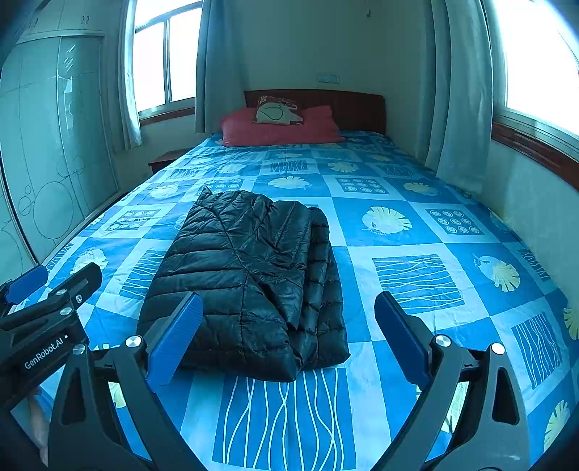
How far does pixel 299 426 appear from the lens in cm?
18.7

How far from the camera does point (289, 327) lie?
0.222 metres

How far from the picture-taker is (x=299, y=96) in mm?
1555

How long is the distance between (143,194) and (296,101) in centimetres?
137.5

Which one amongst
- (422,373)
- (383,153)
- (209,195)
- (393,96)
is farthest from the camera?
(393,96)

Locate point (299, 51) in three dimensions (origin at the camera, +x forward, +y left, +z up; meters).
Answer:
(1.394, -0.086, 1.521)

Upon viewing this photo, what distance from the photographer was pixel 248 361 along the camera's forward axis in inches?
7.14

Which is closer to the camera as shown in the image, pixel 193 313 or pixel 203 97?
pixel 193 313

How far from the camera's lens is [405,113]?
1.211m

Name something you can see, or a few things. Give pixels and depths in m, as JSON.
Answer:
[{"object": "blue patterned bedspread", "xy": [416, 275], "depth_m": 0.377}, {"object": "wooden headboard", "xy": [347, 105], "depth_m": 1.565}, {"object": "small patterned cushion", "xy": [277, 111], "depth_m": 1.374}, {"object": "black quilted puffer jacket", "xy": [250, 275], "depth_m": 0.258}]

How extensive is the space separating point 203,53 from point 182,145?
35.54 inches

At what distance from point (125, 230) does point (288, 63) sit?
175.1 cm

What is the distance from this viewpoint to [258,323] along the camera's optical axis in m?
0.200

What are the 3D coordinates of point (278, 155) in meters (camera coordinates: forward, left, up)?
(1.100, 0.056, 0.408)

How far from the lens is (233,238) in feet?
1.076

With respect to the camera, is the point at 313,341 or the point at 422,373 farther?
the point at 313,341

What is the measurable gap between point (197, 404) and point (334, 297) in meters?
0.234

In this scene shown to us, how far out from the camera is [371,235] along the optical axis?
1.626 feet
